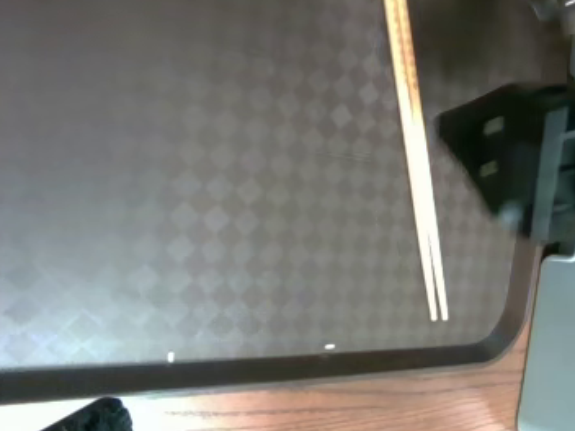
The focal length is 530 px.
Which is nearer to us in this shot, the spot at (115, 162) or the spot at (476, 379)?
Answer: The spot at (115, 162)
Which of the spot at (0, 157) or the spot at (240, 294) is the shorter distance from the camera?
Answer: The spot at (0, 157)
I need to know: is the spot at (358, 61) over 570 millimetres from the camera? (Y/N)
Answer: N
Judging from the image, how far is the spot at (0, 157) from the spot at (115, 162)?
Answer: 48 millimetres
